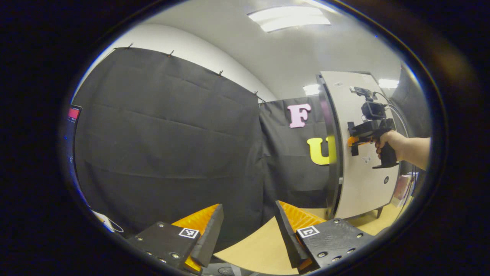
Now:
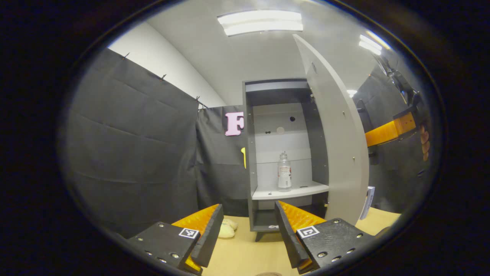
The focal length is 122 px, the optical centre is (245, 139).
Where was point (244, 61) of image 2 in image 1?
[290, 54]
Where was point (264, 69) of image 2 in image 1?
[310, 62]
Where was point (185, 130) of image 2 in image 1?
[251, 124]
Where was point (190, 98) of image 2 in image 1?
[249, 93]
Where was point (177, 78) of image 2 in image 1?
[230, 74]
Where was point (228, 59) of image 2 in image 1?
[274, 54]
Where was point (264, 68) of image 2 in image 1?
[309, 60]
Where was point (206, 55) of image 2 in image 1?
[251, 52]
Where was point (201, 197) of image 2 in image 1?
[267, 190]
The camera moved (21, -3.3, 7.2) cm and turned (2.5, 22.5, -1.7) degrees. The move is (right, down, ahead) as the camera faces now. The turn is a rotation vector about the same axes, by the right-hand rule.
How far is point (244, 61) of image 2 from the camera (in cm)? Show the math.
Match in image 1: (290, 54)
Lens distortion: too large to triangulate
Estimated depth ≈ 210.1 cm
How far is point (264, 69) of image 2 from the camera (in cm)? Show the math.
Match in image 1: (310, 62)
Lens distortion: too large to triangulate
Estimated depth ≈ 238.8 cm
